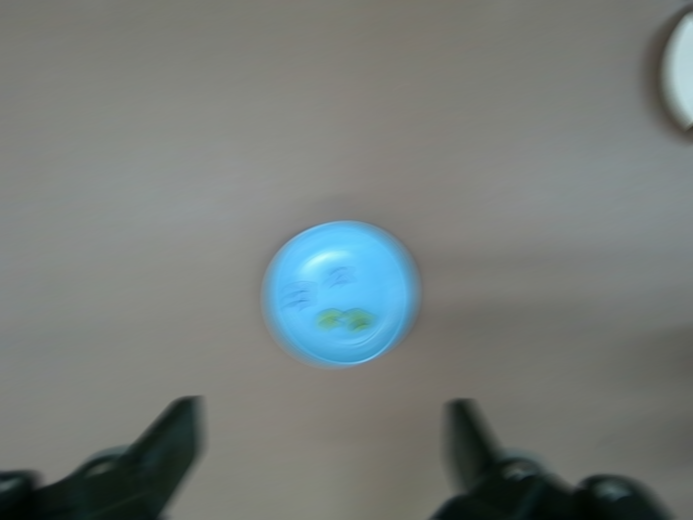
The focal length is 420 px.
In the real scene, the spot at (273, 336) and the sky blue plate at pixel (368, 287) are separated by 6.1 inches, point to point.
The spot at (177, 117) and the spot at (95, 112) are 4.4 inches apart.
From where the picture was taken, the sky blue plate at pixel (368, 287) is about 23.5 inches away.
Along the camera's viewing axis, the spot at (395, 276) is 23.3 inches out.
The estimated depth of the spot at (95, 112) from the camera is 22.5 inches.
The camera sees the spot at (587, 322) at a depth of 23.9 inches.
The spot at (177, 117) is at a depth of 22.6 inches.
